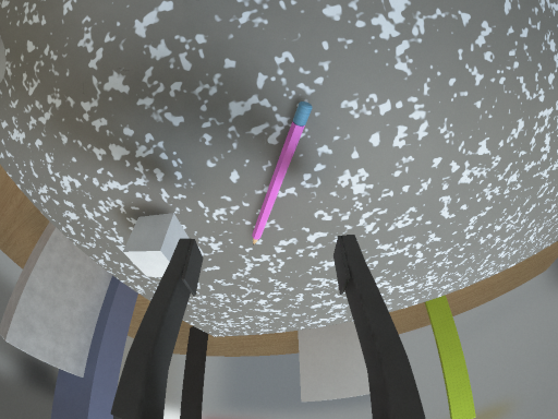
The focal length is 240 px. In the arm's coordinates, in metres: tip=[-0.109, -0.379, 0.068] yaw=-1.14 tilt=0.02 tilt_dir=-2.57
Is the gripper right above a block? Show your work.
Block: pixel (154, 242)
Going straight down, the gripper lands at: (267, 191)
Offset right in the image ~ -0.095 m
Offset up in the image ~ -0.024 m
Image right, in the arm's axes = (cos(yaw), sin(yaw)) = (cos(-1.14), sin(-1.14)) = (0.418, -0.909)
Image up, in the arm's axes = (-sin(yaw), cos(yaw)) = (0.909, 0.418)
Move = offset right * image right + offset up * image up = -0.095 * (0.418, -0.909) + (-0.024) * (0.909, 0.418) = (-0.062, 0.076) m
New position = tip + move = (-0.109, -0.379) + (-0.062, 0.076) = (-0.171, -0.303) m
Length of the move = sqrt((-0.062)**2 + 0.076**2) = 0.098 m
Lined up (within 0.02 m)? 0.098 >= 0.02, so no
